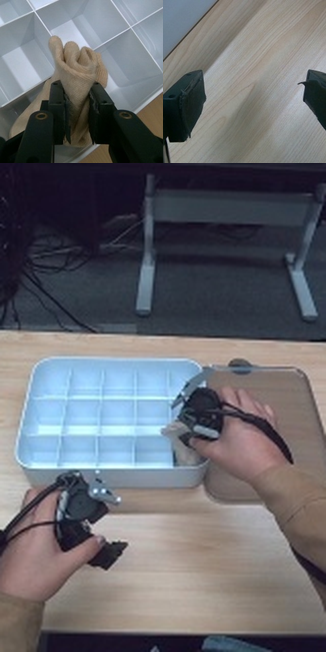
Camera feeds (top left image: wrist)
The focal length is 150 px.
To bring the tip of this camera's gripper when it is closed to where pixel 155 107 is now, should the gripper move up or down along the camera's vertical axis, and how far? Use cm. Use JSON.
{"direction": "down", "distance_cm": 3.0}

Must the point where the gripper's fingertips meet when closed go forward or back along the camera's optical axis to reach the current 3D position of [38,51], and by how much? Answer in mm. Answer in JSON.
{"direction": "forward", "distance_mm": 70}

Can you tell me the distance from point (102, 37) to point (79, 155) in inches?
6.30

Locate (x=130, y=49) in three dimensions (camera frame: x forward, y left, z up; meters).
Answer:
(0.178, -0.056, 0.036)

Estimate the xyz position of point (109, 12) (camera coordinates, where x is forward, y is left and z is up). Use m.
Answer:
(0.173, -0.031, 0.078)

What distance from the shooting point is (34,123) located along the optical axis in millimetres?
59

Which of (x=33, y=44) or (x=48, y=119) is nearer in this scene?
(x=48, y=119)

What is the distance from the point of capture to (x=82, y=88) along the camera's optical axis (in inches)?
3.23

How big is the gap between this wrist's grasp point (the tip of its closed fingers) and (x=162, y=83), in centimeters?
8.7

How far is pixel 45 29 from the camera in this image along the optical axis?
13.4 centimetres

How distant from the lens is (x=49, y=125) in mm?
59

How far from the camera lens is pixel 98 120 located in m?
0.07

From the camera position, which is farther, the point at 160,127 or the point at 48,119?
the point at 160,127

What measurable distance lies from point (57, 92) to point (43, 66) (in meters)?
0.11

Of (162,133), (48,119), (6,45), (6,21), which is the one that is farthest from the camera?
(162,133)

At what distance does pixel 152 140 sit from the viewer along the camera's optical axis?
5.5 centimetres

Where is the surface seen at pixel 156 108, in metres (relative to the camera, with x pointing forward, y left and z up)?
(0.219, -0.103, -0.037)

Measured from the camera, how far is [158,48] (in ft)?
0.76

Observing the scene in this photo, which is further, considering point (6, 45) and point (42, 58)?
point (42, 58)

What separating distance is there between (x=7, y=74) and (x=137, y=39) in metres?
0.15

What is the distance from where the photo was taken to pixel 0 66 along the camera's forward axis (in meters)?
0.17

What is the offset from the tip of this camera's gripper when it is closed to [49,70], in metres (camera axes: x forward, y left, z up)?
(0.070, 0.035, 0.021)

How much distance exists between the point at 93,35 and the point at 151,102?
0.407 feet

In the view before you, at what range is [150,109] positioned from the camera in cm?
21.6

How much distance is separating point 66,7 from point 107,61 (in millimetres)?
88

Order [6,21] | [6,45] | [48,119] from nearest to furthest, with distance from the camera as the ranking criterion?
[48,119] < [6,45] < [6,21]
